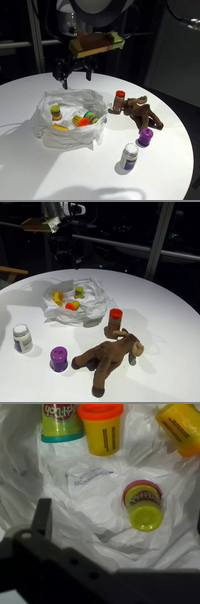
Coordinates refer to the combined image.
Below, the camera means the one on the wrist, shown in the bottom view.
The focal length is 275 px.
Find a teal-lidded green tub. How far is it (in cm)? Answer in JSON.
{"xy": [60, 416], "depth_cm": 30.0}
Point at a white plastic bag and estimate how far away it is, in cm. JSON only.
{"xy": [7, 447], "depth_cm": 35.0}
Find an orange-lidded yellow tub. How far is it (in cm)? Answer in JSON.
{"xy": [184, 426], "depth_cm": 29.1}
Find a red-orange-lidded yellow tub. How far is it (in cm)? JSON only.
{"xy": [102, 433], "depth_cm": 30.4}
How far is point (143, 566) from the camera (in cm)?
35.9
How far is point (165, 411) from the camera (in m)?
0.299
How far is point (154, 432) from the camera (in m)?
0.337
